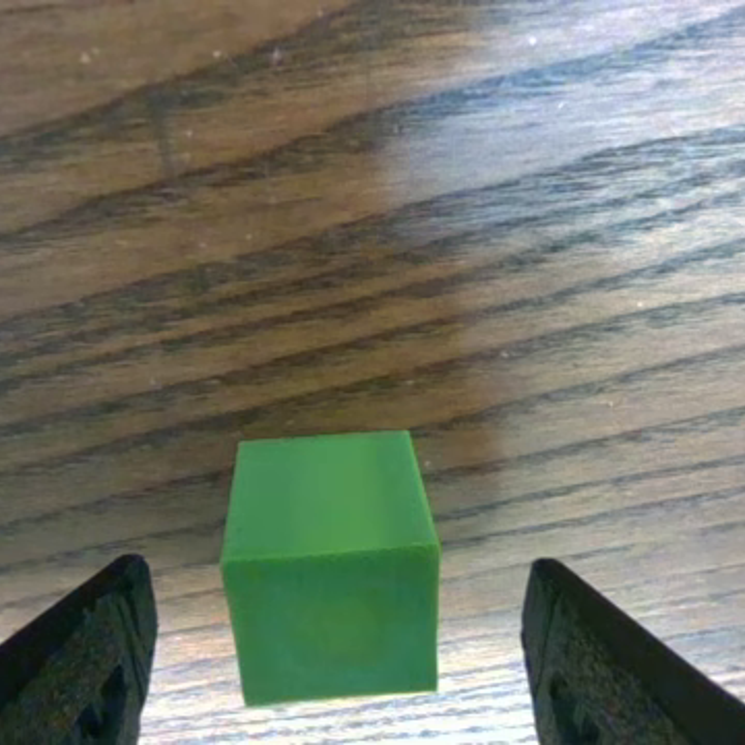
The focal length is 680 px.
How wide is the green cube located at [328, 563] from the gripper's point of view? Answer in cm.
about 2.6 centimetres
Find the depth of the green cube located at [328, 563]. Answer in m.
about 0.080 metres
